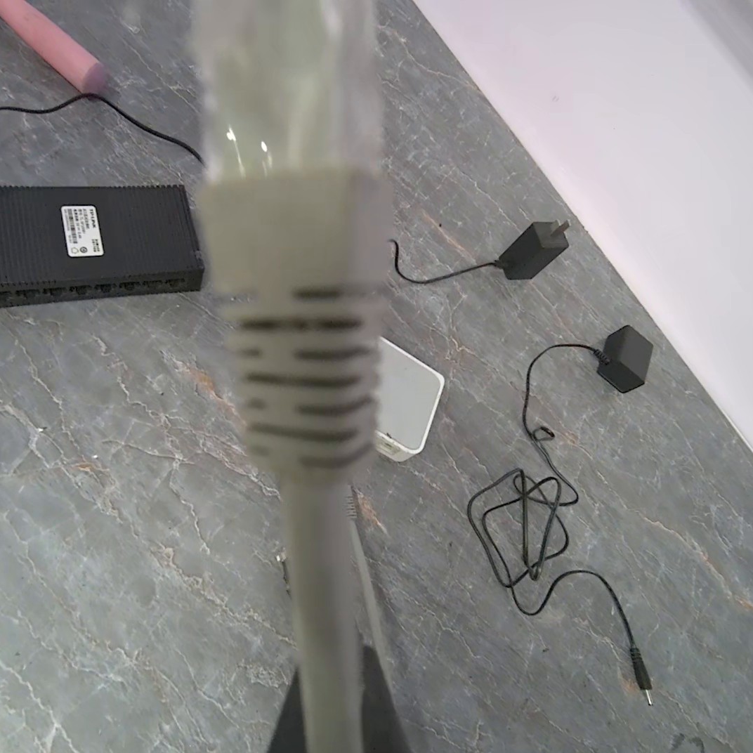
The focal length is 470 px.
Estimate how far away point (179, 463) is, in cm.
30.0
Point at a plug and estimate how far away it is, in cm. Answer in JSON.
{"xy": [543, 241], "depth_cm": 42.0}
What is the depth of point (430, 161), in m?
0.48
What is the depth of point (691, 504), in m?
0.44
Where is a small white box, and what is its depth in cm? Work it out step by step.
Pixel: (411, 384)
Opposite edges: (407, 458), (411, 355)
Size in the image = √((411 − 407)² + (458 − 355)²) = 103 px
Physical size ≈ 7.5 cm
Depth = focal length × physical size ÷ size in the image = 470 × 7.5 ÷ 103 = 34.2 cm
